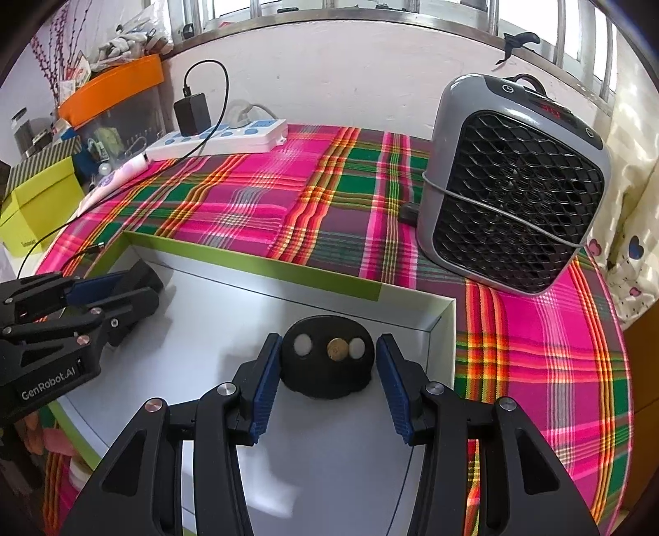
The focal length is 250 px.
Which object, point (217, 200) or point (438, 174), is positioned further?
point (217, 200)

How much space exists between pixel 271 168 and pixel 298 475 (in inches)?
11.04

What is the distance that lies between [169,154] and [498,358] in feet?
1.546

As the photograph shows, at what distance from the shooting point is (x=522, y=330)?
132 mm

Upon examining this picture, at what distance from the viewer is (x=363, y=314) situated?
139 mm

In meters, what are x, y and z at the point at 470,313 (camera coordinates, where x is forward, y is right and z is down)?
(0.143, 0.091, 0.023)

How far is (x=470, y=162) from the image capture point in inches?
4.07

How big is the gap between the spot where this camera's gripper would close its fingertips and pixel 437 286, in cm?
8.2

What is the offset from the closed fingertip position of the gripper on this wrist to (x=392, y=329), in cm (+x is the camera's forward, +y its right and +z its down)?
(0.8, 3.5, -0.7)

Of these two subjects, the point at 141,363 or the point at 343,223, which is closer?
the point at 141,363

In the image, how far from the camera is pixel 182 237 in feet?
0.636

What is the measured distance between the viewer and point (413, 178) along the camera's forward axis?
0.247m

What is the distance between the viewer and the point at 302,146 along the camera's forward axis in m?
0.300

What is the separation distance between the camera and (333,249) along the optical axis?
17.9cm

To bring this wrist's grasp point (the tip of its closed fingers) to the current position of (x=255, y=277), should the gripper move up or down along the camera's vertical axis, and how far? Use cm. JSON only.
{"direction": "up", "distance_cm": 3.6}

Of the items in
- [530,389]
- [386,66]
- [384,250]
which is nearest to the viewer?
[530,389]

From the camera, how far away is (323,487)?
0.088m

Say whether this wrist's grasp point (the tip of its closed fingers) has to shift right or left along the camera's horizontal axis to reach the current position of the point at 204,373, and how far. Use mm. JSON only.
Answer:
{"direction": "left", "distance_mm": 70}

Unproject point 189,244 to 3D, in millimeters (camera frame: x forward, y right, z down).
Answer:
(139, -85, -20)

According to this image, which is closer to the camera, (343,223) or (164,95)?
(343,223)

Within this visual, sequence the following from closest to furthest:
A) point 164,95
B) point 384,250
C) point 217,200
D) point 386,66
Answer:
point 384,250, point 217,200, point 386,66, point 164,95

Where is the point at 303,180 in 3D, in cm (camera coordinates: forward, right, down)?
(24.2, -2.4, -9.6)

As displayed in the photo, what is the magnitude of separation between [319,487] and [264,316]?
99 millimetres

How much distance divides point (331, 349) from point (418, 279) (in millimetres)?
86

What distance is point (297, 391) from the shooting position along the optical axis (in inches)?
4.41

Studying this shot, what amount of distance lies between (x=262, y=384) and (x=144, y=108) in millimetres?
593

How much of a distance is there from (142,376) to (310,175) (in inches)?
9.24
